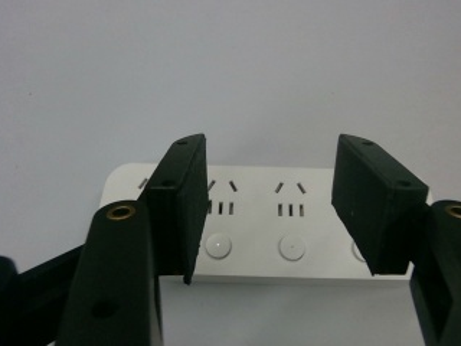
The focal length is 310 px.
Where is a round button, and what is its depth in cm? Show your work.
Pixel: (218, 241)
Opposite edges: (206, 246), (231, 246)
Apparent size = 231 - 206 = 25 px
Actual size ~ 1.4 cm
Depth = focal length * actual size / apparent size = 310 * 1.4 / 25 = 17.4 cm
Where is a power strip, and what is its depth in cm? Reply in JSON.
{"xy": [277, 240], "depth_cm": 18.1}
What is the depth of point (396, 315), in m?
0.190
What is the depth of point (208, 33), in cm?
28.9
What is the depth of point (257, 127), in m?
0.247
